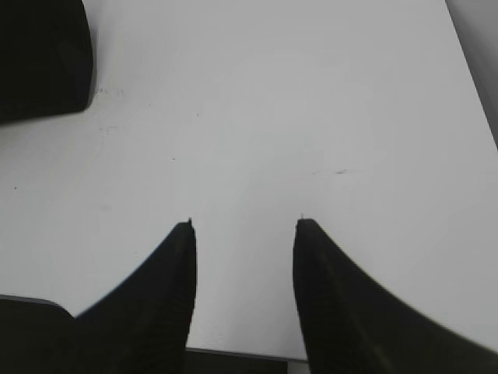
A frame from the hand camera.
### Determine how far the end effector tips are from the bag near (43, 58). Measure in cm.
34.1 cm.

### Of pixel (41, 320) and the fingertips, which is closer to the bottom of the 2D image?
Pixel (41, 320).

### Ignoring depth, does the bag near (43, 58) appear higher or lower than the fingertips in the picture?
Higher.

